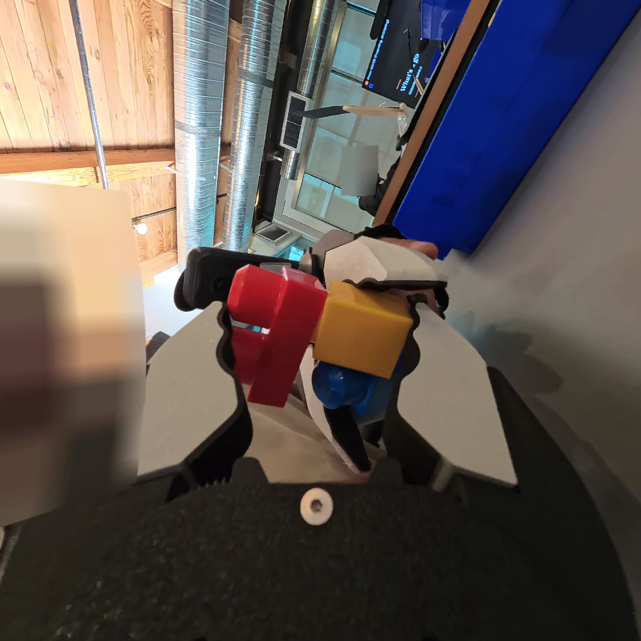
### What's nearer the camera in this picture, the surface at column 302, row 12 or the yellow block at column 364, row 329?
the yellow block at column 364, row 329

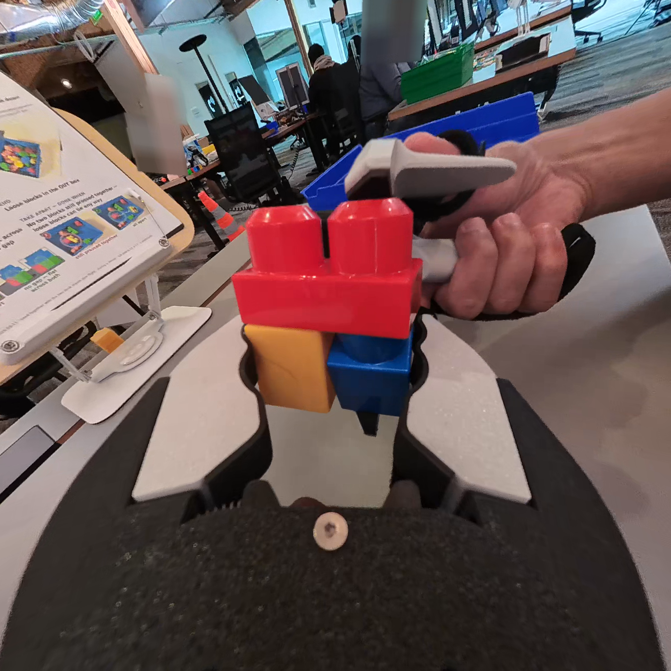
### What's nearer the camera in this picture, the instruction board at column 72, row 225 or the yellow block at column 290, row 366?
the yellow block

